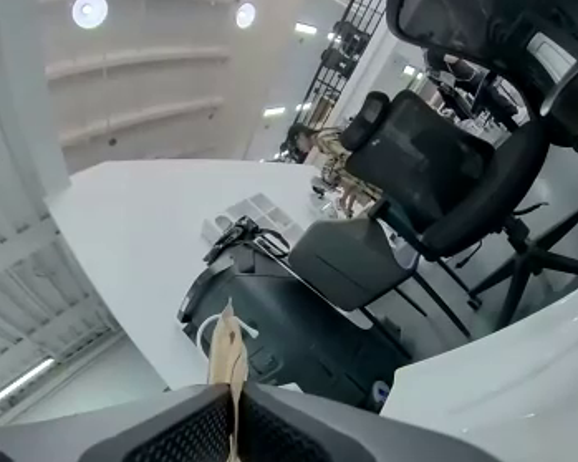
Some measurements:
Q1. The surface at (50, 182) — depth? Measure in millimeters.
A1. about 1209 mm

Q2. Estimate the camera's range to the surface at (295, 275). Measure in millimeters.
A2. about 1217 mm

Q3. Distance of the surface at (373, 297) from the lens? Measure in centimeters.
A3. about 105.0 cm

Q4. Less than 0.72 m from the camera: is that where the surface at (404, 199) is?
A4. no

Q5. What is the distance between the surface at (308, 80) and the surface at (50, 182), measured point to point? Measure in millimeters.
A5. about 5875 mm

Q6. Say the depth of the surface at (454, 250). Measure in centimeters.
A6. about 67.6 cm

